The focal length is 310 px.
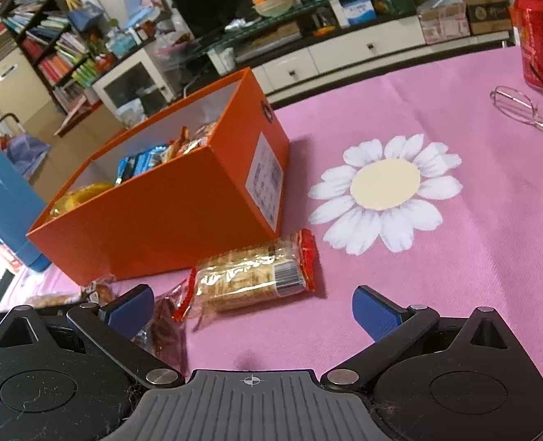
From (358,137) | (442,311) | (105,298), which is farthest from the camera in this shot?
(358,137)

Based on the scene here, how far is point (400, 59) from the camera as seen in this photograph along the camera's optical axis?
122.5 centimetres

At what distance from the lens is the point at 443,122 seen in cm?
26.0

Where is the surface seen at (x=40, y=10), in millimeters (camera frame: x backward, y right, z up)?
(-1349, -1663, 1541)

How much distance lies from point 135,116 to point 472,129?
1815mm

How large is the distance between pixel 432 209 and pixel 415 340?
15.4 cm

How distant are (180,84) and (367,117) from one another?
1596 millimetres

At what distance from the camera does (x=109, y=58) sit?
1491 millimetres

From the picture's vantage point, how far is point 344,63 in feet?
4.242

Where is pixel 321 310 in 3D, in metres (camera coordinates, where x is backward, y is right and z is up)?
(-0.186, 0.032, -0.056)

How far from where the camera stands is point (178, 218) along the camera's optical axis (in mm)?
223

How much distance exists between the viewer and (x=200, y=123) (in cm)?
34.4

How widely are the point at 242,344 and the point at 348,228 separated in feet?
0.373

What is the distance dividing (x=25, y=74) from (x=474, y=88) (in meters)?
2.781

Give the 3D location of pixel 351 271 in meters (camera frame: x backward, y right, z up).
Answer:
(-0.197, 0.053, -0.034)

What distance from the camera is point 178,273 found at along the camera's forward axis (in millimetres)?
275

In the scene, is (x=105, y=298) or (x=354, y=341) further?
(x=105, y=298)

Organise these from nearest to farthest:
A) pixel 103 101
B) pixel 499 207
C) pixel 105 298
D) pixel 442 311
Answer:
pixel 442 311
pixel 499 207
pixel 105 298
pixel 103 101

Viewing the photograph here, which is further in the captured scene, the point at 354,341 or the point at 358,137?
the point at 358,137

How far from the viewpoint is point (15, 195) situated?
406 millimetres

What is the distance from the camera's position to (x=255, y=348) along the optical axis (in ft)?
0.610

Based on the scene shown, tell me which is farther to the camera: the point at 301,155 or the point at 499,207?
the point at 301,155

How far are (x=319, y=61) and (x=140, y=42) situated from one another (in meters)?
1.016
